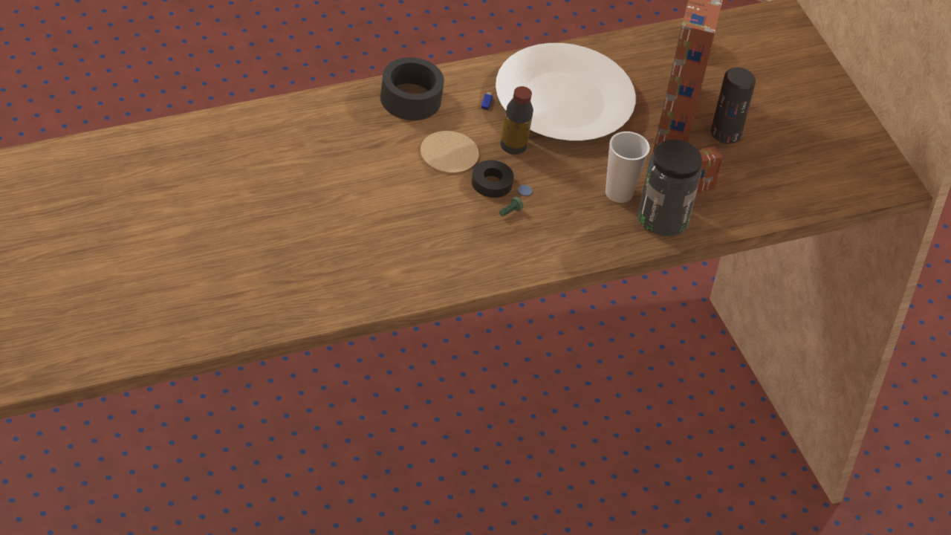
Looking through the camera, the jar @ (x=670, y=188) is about 4.33 metres away.
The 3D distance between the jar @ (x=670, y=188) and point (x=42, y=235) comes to 1.00 metres.
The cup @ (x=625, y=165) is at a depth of 4.39 metres.
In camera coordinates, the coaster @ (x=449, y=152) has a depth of 4.49 metres.
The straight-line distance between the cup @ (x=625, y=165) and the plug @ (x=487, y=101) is 0.32 metres.
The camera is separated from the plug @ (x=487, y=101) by 4.58 metres.
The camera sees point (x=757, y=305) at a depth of 5.27 metres.
